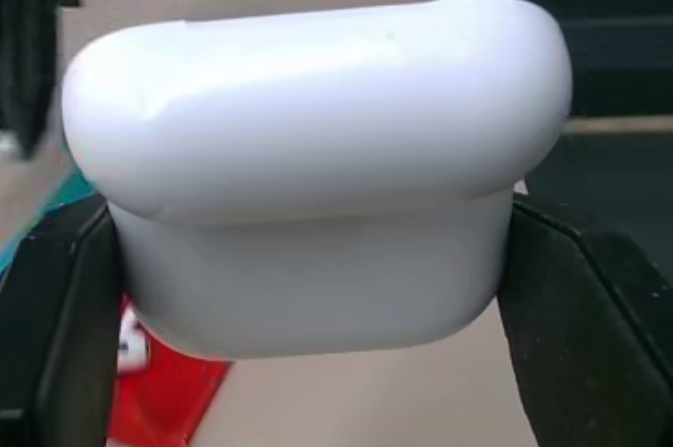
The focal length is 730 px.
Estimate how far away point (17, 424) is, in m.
0.060
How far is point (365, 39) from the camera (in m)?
0.073
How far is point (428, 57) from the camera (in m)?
0.072
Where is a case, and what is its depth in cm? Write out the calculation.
Pixel: (321, 165)
Opposite edges: (108, 199), (537, 163)
Span in pixels = √((537 - 108)² + (199 - 163)²) = 431 px
Actual span ≈ 4.5 cm
Distance from the camera = focal length · actual span / span in pixels = 730 · 4.5 / 431 = 7.6 cm
